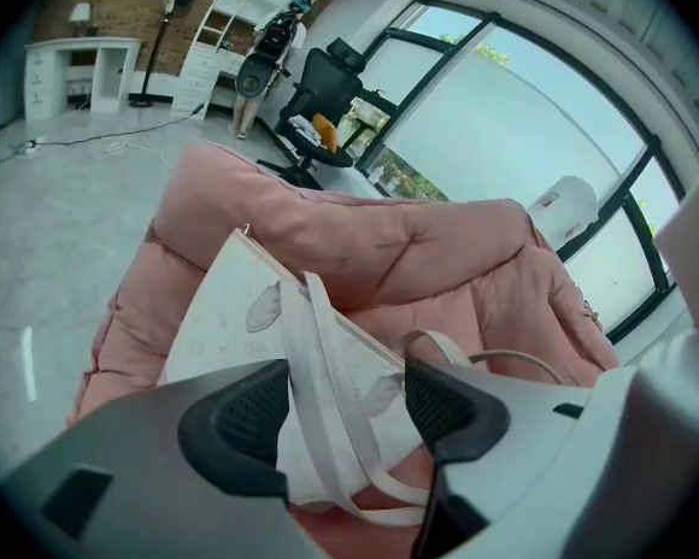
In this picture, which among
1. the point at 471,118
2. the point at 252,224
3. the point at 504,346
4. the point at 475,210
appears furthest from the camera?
the point at 471,118

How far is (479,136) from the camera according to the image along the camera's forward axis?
3.391 feet

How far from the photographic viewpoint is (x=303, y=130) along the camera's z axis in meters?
0.92

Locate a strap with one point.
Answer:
[315,370]

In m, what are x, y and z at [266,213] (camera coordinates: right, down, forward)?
(-0.114, -0.090, 0.232)

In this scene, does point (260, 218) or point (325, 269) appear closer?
point (260, 218)

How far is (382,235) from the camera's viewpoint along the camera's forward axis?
0.31 metres

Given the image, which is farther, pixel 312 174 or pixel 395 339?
pixel 312 174

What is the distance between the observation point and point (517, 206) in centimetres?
32.2

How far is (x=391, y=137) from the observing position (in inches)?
57.14

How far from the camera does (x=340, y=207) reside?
301 millimetres

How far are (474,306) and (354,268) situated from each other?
0.24 metres

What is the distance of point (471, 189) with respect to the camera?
120.6 cm

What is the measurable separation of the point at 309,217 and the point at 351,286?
0.444 ft

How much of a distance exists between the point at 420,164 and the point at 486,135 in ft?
2.00

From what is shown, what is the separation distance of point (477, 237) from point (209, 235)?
1.479 feet

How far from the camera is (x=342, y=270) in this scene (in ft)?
0.98

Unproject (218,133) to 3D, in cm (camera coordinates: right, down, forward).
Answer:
(-143.8, -158.6, 140.8)
